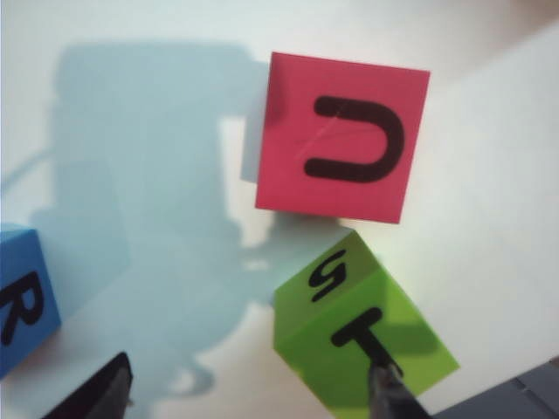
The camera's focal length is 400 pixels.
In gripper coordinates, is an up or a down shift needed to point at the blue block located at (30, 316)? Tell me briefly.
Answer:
The gripper should go down.
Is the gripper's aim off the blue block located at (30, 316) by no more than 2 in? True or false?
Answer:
False
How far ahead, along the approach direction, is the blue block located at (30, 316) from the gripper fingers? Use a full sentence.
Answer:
The approach depth from the fingertips to the blue block located at (30, 316) is about 0.064 m.
